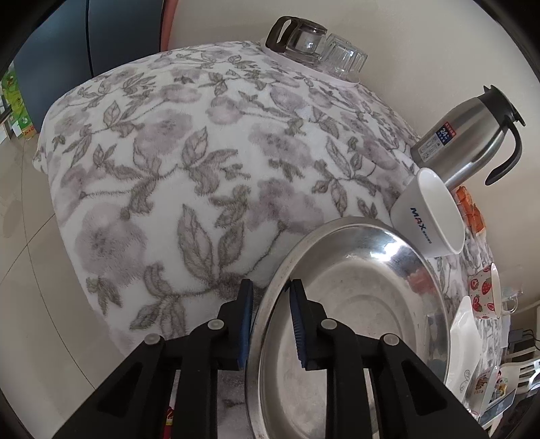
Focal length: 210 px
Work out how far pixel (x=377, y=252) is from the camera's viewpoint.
16.9 cm

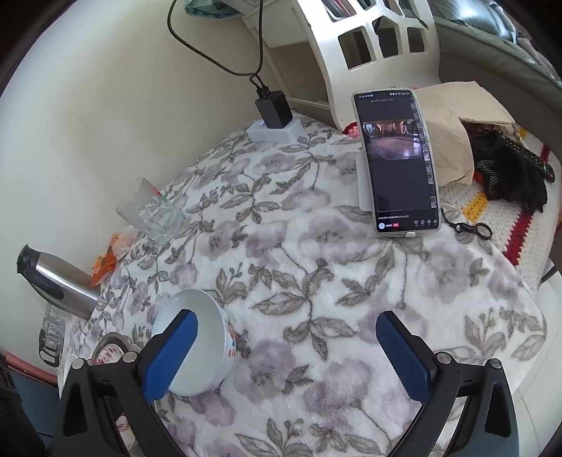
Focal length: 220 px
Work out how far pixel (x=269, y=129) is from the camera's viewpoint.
36.9 cm

